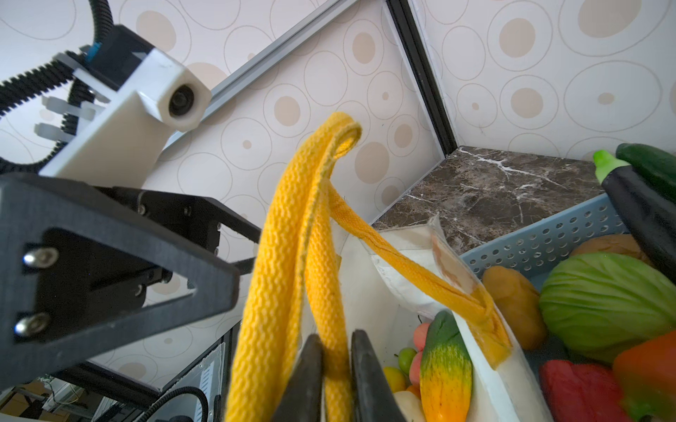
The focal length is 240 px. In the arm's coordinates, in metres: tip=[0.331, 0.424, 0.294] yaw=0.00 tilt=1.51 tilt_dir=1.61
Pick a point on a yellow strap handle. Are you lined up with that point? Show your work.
Yellow strap handle: pixel (296, 255)
Where the gripper would land if lowered straight down: (335, 343)
Error right in the picture ≈ 0.012 m, ignoring height (the point only appears left of the landing spot because of the viewpoint)
Error up in the picture ≈ 0.002 m
Picture right, in the arm's axes = (cos(yaw), sin(yaw)) = (cos(0.00), sin(0.00)) = (1.000, 0.000)
Picture up, in the arm's axes = (-sin(yaw), cos(yaw)) = (0.000, 1.000)
Move = error right × picture right + error up × picture up = 0.012 × (1.000, 0.000) + 0.002 × (0.000, 1.000) = (0.012, 0.002) m
Goal = tip + move = (0.331, 0.424) + (0.012, 0.002) = (0.343, 0.426) m
Length of the move = √(0.012² + 0.002²) = 0.012 m
Lined up (within 0.02 m)? 0.012 < 0.02, so yes
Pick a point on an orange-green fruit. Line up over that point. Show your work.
Orange-green fruit: pixel (447, 364)
Where the gripper would land if lowered straight down: (335, 343)
Error right in the picture ≈ 0.016 m
Error up in the picture ≈ 0.072 m, ignoring height (the point only appears below the landing spot because of the viewpoint)
Picture right, in the arm's axes = (cos(yaw), sin(yaw)) = (cos(0.00), sin(0.00)) = (1.000, 0.000)
Picture up, in the arm's axes = (-sin(yaw), cos(yaw)) = (0.000, 1.000)
Move = error right × picture right + error up × picture up = 0.016 × (1.000, 0.000) + 0.072 × (0.000, 1.000) = (0.016, 0.072) m
Goal = tip + move = (0.331, 0.424) + (0.016, 0.072) = (0.347, 0.496) m
Length of the move = √(0.016² + 0.072²) = 0.074 m
Already lined up (within 0.02 m)? 0.074 ≥ 0.02, so no
